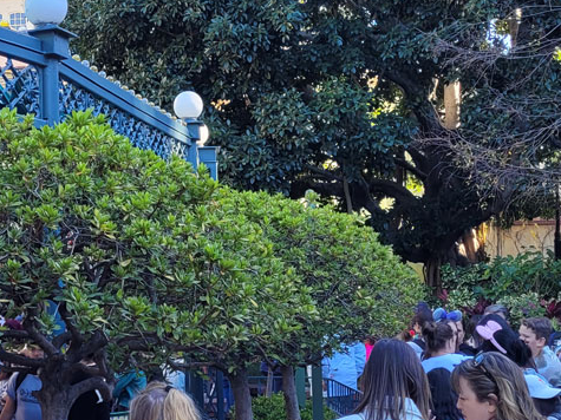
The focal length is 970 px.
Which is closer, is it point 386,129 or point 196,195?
point 196,195

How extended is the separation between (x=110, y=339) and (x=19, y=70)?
114 inches

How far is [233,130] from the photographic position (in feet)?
59.0

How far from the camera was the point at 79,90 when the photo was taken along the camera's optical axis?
691 centimetres

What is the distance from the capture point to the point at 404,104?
21694 mm

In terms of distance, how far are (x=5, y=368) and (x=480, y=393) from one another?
2.07 metres

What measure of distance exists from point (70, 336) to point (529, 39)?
16.4m

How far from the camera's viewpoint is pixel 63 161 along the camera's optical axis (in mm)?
3951

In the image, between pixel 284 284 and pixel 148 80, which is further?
pixel 148 80

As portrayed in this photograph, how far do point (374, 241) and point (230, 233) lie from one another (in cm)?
439

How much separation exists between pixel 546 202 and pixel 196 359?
19.0 m

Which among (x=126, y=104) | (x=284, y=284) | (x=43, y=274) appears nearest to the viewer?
(x=43, y=274)

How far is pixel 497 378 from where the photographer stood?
3959 millimetres

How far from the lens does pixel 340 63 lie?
19013 millimetres

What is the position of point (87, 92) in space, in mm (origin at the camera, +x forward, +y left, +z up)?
(7036, 1404, 859)

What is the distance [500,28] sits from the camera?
1967 cm

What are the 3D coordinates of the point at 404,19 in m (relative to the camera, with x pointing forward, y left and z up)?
(19.52, -2.39, 3.72)

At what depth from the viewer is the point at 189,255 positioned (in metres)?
3.91

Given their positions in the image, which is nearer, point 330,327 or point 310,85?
point 330,327

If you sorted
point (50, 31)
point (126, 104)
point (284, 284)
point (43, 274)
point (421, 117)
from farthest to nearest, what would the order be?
1. point (421, 117)
2. point (126, 104)
3. point (50, 31)
4. point (284, 284)
5. point (43, 274)

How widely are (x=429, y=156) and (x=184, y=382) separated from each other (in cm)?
1133

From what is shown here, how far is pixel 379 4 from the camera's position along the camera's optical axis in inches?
754

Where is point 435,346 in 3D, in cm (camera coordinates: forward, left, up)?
(738, -114, -102)
